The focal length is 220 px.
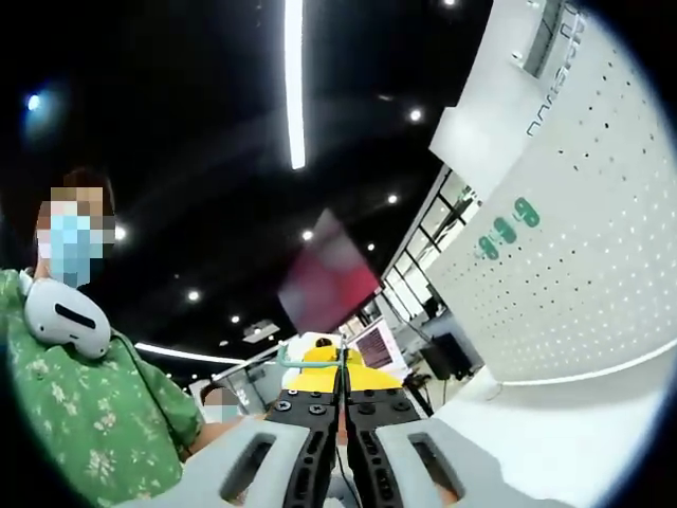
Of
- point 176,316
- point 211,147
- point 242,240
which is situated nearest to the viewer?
point 211,147

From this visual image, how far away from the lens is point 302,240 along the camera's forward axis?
11.688 feet

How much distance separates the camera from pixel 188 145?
1516 mm

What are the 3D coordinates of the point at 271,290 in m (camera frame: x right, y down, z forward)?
(-1.377, 0.555, 4.211)

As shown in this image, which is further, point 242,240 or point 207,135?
point 242,240

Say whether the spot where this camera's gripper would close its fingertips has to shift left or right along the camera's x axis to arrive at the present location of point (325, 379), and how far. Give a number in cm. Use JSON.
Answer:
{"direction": "left", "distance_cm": 1.9}

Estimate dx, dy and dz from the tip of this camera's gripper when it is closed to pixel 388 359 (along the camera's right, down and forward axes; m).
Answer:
(0.173, 0.327, 0.682)

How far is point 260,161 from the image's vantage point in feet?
6.948

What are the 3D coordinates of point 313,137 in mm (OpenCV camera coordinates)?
(-318, -1414, 2238)

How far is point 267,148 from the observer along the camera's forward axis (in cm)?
202.9

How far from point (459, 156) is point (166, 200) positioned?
3494 mm

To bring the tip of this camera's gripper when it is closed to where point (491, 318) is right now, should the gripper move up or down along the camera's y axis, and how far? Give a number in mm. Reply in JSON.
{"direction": "down", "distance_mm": 58}

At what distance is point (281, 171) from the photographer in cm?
238.1

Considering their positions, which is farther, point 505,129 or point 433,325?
point 433,325

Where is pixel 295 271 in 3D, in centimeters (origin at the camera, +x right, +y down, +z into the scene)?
(-21.2, 4.3, 101.5)

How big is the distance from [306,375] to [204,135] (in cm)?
227.1

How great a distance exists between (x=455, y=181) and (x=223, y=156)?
346.6cm

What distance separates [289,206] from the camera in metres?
2.880

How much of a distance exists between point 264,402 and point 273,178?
5.942 m

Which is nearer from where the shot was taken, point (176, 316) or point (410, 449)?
point (410, 449)

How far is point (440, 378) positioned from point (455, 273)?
2.590 metres

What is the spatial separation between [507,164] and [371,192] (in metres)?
2.165

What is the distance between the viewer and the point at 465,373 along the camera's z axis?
6.587ft

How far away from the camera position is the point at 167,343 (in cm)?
364.8

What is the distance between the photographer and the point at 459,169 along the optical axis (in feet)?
7.988

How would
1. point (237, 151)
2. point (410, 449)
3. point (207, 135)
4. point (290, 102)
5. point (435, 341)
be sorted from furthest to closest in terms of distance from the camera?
point (435, 341), point (237, 151), point (207, 135), point (290, 102), point (410, 449)

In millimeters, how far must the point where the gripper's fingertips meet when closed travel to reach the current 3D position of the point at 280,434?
84
